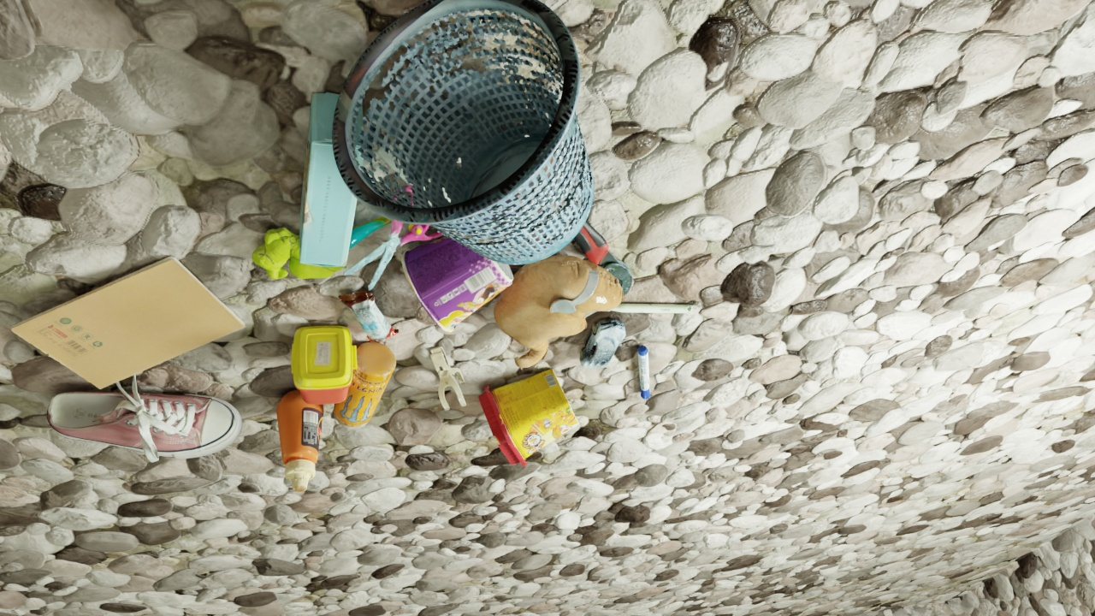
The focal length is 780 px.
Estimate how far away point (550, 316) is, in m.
0.992
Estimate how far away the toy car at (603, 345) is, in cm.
116.5
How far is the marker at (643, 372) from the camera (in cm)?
126.1
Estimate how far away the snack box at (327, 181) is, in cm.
80.0
